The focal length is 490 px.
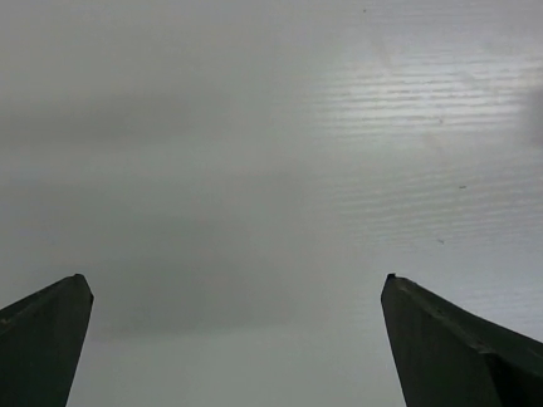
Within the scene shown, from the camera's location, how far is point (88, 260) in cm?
28.9

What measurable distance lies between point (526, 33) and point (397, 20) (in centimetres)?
6.9

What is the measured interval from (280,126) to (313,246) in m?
0.072

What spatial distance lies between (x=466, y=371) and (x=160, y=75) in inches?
9.06

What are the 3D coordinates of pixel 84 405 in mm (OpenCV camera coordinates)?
(-120, 129, 304)

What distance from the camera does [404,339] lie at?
129 mm

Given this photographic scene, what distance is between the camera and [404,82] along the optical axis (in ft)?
0.902

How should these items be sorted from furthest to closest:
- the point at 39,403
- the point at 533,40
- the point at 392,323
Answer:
the point at 533,40 → the point at 392,323 → the point at 39,403

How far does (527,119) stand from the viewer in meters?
0.278

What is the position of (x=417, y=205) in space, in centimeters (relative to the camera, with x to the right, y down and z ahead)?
(8.4, 0.1, 28.6)

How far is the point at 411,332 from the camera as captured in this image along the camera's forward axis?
0.403 feet

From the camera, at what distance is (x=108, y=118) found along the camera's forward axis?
27.7 centimetres

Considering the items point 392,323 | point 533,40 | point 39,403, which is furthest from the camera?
point 533,40

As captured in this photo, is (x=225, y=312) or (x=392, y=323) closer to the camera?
(x=392, y=323)

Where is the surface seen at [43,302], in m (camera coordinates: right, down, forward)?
(-0.056, 0.024, 0.117)

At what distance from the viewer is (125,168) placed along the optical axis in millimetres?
281

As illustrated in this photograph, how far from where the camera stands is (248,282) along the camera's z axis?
0.292m

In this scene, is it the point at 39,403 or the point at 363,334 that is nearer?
the point at 39,403

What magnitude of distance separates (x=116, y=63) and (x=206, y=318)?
0.156m

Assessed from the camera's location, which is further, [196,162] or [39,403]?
[196,162]

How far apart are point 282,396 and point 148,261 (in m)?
0.118

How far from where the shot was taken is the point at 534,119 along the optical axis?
0.914 ft

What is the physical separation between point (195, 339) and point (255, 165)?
11.3 centimetres
